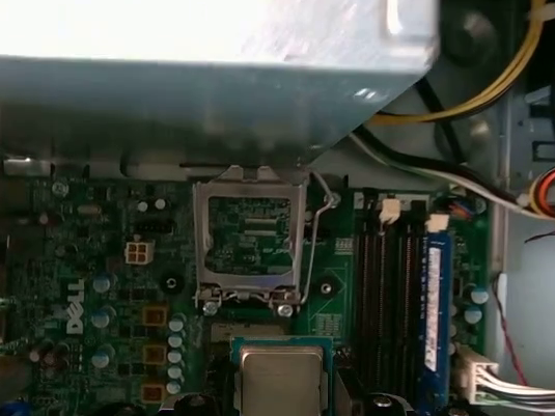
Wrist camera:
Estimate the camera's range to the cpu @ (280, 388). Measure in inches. roughly 5.8 inches
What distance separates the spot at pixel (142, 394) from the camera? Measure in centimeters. roughly 19.2 centimeters
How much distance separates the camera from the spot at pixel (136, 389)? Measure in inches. roughly 7.7 inches
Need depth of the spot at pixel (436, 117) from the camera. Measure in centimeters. roughly 16.9 centimeters
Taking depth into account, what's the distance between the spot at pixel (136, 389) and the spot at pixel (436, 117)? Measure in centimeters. roughly 18.4 centimeters
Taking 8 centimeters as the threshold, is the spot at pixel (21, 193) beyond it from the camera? yes
